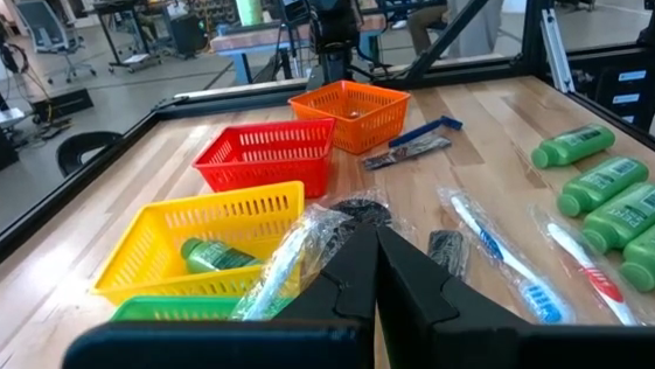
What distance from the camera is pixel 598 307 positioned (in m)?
0.259

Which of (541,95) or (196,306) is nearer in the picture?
(196,306)

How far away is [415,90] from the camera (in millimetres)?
719

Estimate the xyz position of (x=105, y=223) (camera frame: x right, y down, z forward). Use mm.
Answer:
(-267, 47, 461)

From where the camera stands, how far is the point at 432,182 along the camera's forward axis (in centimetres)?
43.1

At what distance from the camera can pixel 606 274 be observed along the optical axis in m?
0.280

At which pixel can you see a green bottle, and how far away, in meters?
[215,253], 0.328 meters

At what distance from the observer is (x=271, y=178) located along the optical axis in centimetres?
42.2

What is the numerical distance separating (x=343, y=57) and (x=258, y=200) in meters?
0.419

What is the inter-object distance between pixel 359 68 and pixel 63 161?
1.738 ft

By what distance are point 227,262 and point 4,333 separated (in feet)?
0.667

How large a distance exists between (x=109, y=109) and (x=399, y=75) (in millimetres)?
3891

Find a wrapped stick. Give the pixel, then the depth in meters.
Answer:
(285,262), 0.229 meters

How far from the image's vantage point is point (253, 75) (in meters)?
1.931

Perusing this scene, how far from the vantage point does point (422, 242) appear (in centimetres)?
34.7

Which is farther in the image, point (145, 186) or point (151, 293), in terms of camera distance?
point (145, 186)

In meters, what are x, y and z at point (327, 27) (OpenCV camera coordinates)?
(0.001, -0.267, 0.641)

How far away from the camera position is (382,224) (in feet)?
1.210
